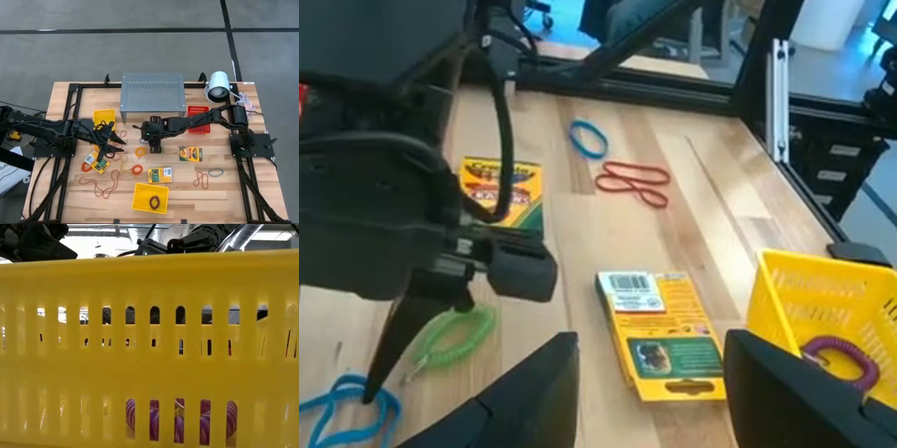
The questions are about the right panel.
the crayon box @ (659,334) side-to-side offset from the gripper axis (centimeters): 2 to the right
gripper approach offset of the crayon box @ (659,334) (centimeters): 21
